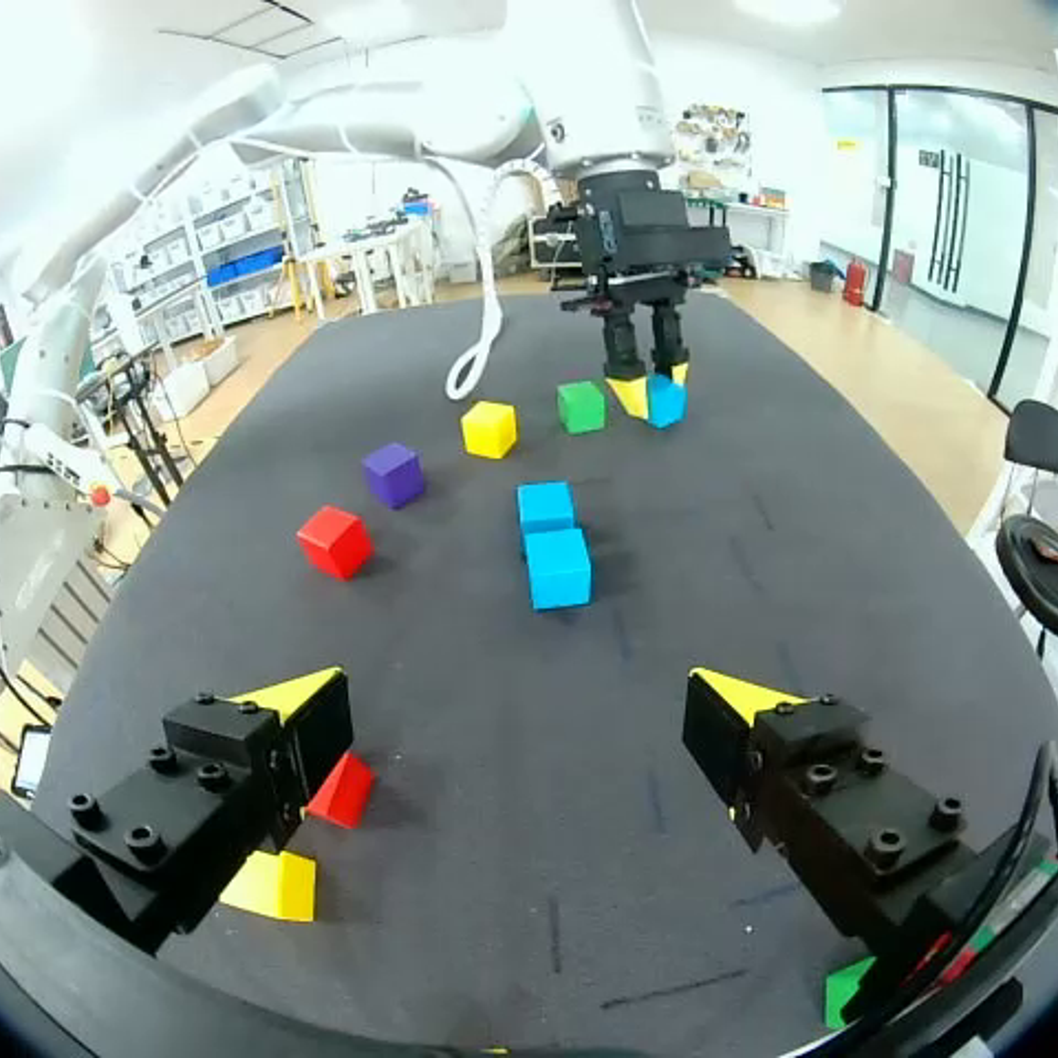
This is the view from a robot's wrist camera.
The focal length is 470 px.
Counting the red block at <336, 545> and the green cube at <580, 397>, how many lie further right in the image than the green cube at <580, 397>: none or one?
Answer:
None
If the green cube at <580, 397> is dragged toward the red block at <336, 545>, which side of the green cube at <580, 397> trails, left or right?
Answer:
Right
